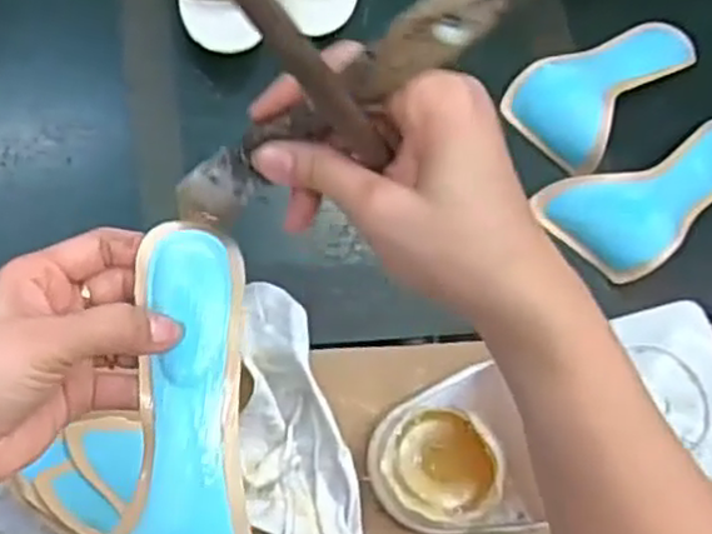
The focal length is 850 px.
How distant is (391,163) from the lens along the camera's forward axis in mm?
330

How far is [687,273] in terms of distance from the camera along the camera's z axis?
70.4 cm

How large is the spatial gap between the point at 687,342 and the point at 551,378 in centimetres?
24.7

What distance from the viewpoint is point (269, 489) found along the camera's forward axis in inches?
21.46

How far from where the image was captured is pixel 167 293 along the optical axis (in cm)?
35.5

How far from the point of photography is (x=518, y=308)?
0.322 m

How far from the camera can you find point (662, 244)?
673 mm

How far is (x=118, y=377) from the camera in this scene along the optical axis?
1.189 feet

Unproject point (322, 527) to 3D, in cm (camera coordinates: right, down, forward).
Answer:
(-2.5, 16.2, 54.8)

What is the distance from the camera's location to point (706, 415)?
53.7 cm

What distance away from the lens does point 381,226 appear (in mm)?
318

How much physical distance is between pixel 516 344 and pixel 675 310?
9.83 inches

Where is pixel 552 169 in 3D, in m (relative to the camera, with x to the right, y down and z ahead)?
(0.146, -0.079, 0.727)

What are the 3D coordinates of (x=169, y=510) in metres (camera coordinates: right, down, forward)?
(-0.077, 0.100, 0.344)

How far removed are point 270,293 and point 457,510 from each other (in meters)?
0.174
